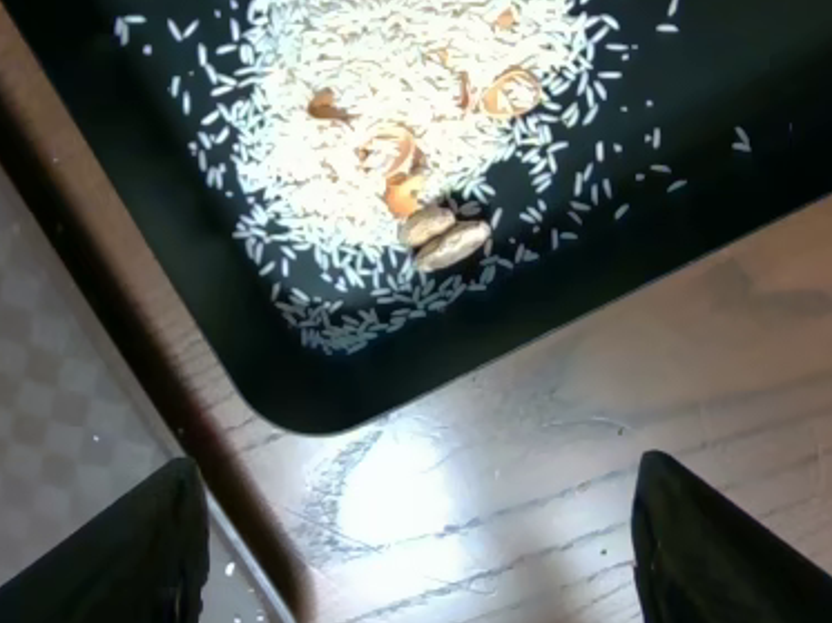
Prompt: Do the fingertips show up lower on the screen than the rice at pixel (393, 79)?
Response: Yes.

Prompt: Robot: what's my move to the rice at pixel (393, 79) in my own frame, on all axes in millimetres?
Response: Left 5 millimeters; up 27 millimeters; forward 152 millimeters.

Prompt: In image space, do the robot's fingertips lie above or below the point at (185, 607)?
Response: Above.

